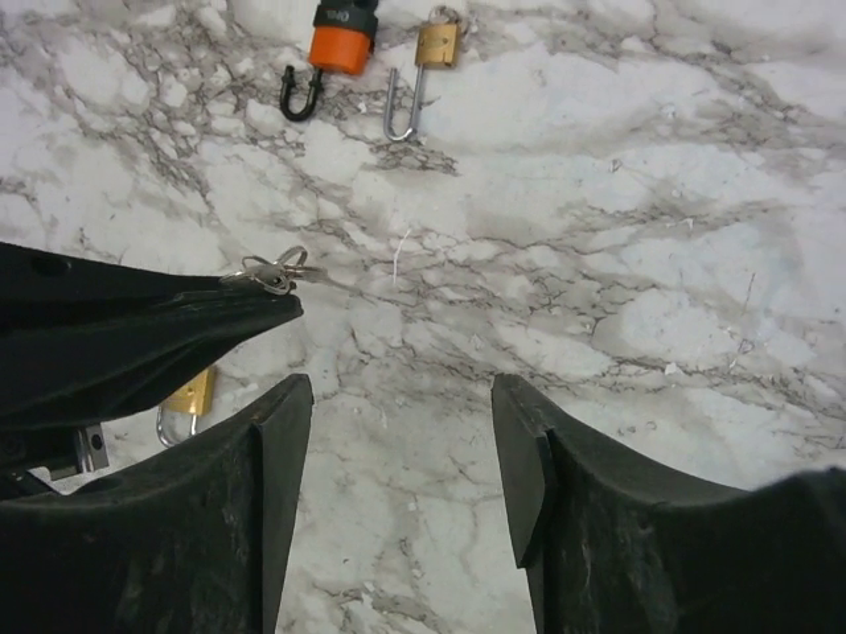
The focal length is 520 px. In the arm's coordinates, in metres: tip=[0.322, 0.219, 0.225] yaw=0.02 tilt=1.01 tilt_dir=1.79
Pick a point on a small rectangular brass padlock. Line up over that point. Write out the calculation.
Small rectangular brass padlock: at (439, 40)
Where the gripper would land: (502, 374)
Offset right in the image ≈ -0.034 m
Offset up in the image ≈ 0.228 m
Image right, in the arm's axes = (cos(yaw), sin(yaw)) = (cos(0.02), sin(0.02)) = (1.000, 0.020)
Image up, in the arm's axes = (-sin(yaw), cos(yaw)) = (-0.020, 1.000)
Move = offset right * image right + offset up * image up = -0.034 * (1.000, 0.020) + 0.228 * (-0.020, 1.000) = (-0.039, 0.227) m
New position = tip + move = (0.322, 0.219) + (-0.039, 0.227) = (0.283, 0.446) m
Length of the move = sqrt((-0.039)^2 + 0.227^2) = 0.230 m
Lined up already (within 0.02 m)? 0.230 >= 0.02, so no
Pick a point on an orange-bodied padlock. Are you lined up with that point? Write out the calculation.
Orange-bodied padlock: at (345, 23)
Where the gripper would land: (502, 374)
Offset right in the image ≈ -0.099 m
Offset up in the image ≈ 0.246 m
Image right, in the arm's axes = (cos(yaw), sin(yaw)) = (cos(0.02), sin(0.02)) = (1.000, 0.020)
Image up, in the arm's axes = (-sin(yaw), cos(yaw)) = (-0.020, 1.000)
Move = offset right * image right + offset up * image up = -0.099 * (1.000, 0.020) + 0.246 * (-0.020, 1.000) = (-0.104, 0.244) m
New position = tip + move = (0.322, 0.219) + (-0.104, 0.244) = (0.218, 0.463) m
Length of the move = sqrt((-0.104)^2 + 0.244^2) = 0.265 m
Lined up (within 0.02 m)? 0.265 >= 0.02, so no
